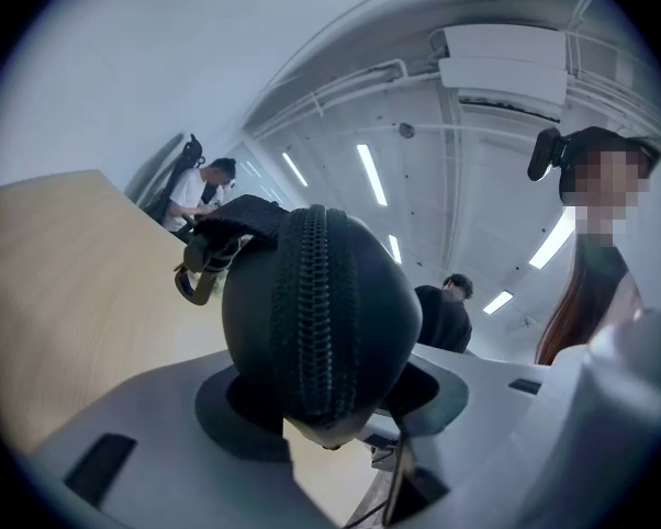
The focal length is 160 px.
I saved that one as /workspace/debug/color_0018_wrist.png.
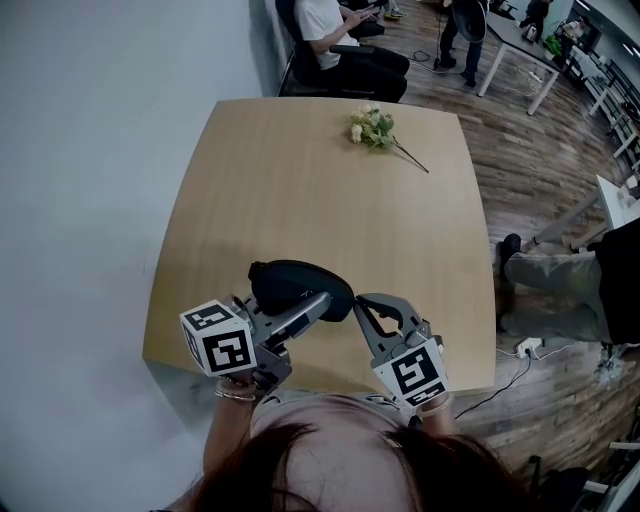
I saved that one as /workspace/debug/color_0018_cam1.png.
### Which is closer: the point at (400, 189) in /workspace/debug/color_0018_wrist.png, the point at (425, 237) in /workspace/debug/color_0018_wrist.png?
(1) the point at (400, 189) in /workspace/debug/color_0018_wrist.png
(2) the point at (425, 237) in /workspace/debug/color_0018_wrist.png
(1)

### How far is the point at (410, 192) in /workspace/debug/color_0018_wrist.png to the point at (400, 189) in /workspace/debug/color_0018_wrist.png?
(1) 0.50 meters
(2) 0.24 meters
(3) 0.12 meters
(2)

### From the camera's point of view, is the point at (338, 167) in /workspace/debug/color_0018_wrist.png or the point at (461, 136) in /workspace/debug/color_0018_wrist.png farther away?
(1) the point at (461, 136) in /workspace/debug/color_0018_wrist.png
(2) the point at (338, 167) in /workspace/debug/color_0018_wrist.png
(2)

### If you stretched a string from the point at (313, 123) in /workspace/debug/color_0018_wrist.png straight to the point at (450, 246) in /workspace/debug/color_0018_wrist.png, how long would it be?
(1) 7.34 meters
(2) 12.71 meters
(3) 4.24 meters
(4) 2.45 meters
(3)

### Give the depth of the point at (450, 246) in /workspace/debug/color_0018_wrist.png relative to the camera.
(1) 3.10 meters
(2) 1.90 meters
(1)

